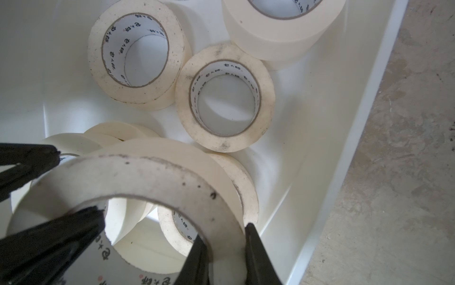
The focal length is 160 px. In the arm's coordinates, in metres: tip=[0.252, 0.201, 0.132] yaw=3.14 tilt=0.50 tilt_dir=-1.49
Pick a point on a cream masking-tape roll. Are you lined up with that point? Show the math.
Cream masking-tape roll: pixel (275, 34)
Where the gripper would land: (227, 233)
Error right in the image ≈ 0.041 m
Error up in the image ≈ 0.141 m
Image right, in the arm's axes = (cos(yaw), sin(yaw)) = (cos(3.14), sin(3.14)) = (-1.000, 0.002)
Image up, in the arm's axes = (-sin(yaw), cos(yaw)) = (-0.002, -1.000)
Move = error right × image right + error up × image up = 0.041 × (-1.000, 0.002) + 0.141 × (-0.002, -1.000) = (-0.041, -0.141) m
Target = tip + move = (0.252, 0.201) + (-0.041, -0.141) = (0.211, 0.060) m
Length of the move = √((-0.041)² + (-0.141)²) = 0.147 m
Lined up (within 0.02 m)? 0.147 ≥ 0.02, so no
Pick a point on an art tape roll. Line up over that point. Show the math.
Art tape roll: pixel (221, 59)
Where the gripper would land: (227, 233)
Error right in the image ≈ -0.010 m
Error up in the image ≈ 0.138 m
Image right, in the arm's axes = (cos(yaw), sin(yaw)) = (cos(3.14), sin(3.14)) = (-1.000, 0.002)
Image up, in the arm's axes = (-sin(yaw), cos(yaw)) = (-0.002, -1.000)
Move = error right × image right + error up × image up = -0.010 × (-1.000, 0.002) + 0.138 × (-0.002, -1.000) = (0.010, -0.138) m
Target = tip + move = (0.252, 0.201) + (0.010, -0.138) = (0.262, 0.063) m
Length of the move = √(0.010² + (-0.138)²) = 0.138 m
Lined up already (within 0.02 m)? 0.138 ≥ 0.02, so no
